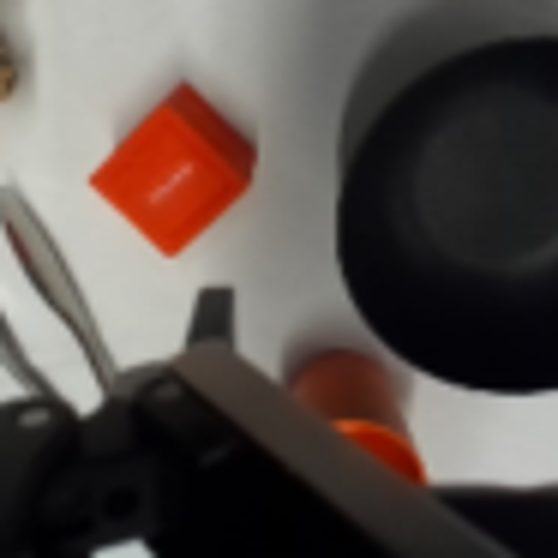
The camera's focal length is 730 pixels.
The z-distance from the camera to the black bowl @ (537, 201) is 39 cm.
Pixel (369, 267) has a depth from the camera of 37 cm.
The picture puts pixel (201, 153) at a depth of 34 cm.
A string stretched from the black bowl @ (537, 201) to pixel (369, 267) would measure 10 cm.
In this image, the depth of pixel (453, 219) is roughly 40 cm.
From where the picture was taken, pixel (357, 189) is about 35 cm away.
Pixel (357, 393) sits 40 cm from the camera.
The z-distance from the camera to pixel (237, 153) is 36 cm.
